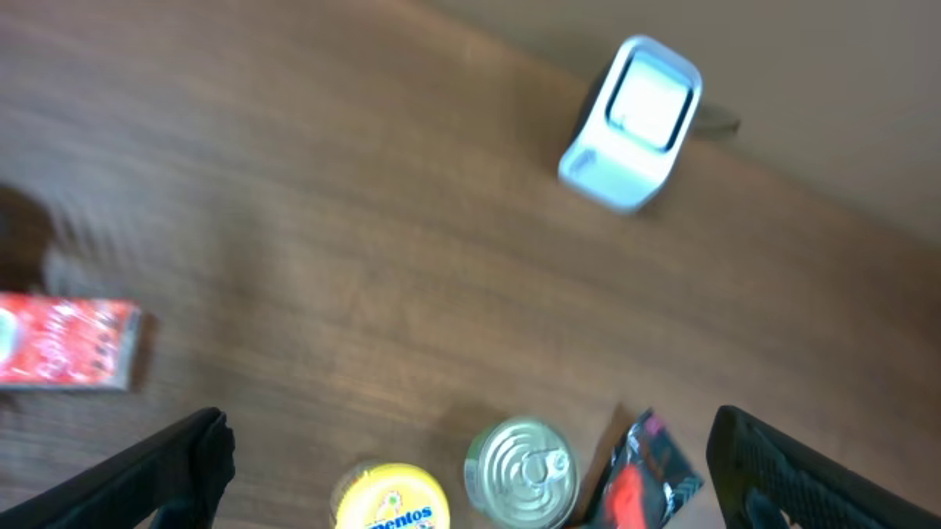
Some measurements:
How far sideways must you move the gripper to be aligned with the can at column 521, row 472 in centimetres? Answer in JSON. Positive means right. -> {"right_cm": 3}
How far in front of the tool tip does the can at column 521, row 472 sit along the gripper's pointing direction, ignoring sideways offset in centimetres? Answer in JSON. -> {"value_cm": 16}
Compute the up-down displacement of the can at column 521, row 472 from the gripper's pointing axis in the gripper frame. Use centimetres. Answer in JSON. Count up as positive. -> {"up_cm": -20}
